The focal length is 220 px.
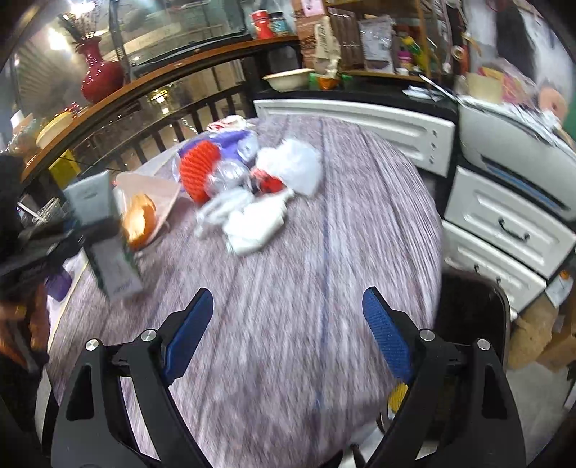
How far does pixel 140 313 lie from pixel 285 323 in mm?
161

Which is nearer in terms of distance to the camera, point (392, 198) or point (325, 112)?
point (392, 198)

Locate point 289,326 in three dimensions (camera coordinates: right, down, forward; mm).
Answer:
(0, 71, 158)

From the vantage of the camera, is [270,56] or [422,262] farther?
[270,56]

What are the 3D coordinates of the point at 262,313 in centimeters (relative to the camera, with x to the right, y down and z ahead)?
(-2.2, 6.5, 17.0)

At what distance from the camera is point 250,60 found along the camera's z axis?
1098mm

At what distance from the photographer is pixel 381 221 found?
213 mm

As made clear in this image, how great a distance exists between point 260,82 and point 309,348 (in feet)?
4.93

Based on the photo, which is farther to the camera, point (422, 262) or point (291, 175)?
point (291, 175)

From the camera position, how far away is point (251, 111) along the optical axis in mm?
1407

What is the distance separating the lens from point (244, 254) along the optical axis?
0.22 m

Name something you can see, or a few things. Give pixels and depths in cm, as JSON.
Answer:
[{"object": "carton", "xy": [115, 268], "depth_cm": 15.6}, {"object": "counter", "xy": [305, 288], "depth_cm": 17.9}]

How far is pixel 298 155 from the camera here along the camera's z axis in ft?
0.85

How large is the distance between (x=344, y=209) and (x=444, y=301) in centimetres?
33.3

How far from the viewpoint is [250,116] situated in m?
1.45

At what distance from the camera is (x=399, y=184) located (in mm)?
247

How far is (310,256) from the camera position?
201 millimetres

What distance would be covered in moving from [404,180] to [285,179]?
0.498 ft
